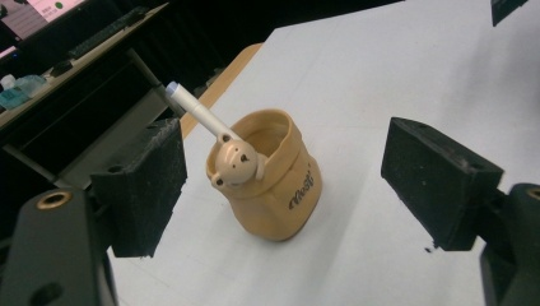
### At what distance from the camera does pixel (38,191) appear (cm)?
Roughly 129.1 cm from the viewpoint.

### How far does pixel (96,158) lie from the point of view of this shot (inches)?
Its depth is about 58.6 in.

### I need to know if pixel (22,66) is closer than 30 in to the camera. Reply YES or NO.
NO

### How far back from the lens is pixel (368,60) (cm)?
Approximately 35.9 cm.

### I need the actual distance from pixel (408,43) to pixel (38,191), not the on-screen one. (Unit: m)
My estimate is 1.610 m.

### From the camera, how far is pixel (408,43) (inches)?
The camera is 13.6 in from pixel (408,43).

